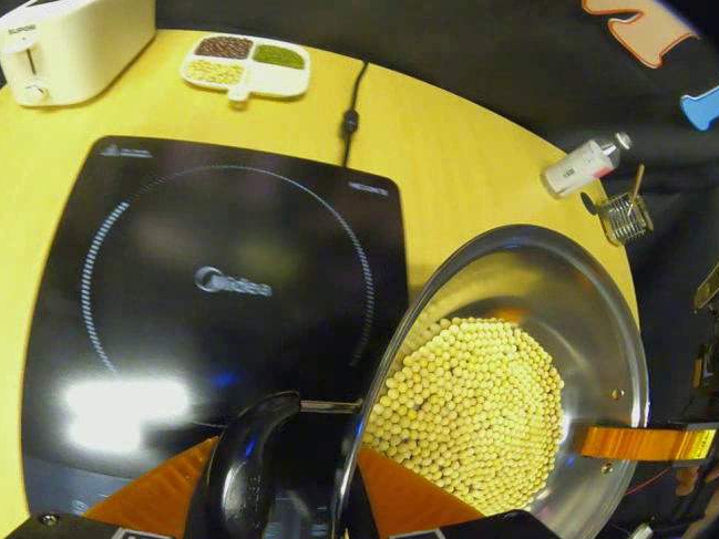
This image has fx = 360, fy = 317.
**Question:** Has the point at column 55, row 73 got more than 93 mm of space between it and the camera? Return a boolean.
**Answer:** True

**Question:** how far away is the black induction cooktop at column 226, row 280 from the camera in this shot
**Answer:** 218 mm

**Question:** What's the range from the camera to the point at column 315, row 282?
**Answer:** 245 mm

**Question:** Quick one: depth of the steel pot at column 569, row 334?
**Answer:** 229 mm

**Question:** Report the depth value at the point at column 194, row 333.
**Answer:** 198 mm

**Question:** 70 mm — is the point at column 43, row 350 closer than that to the camera? Return a boolean.
**Answer:** False

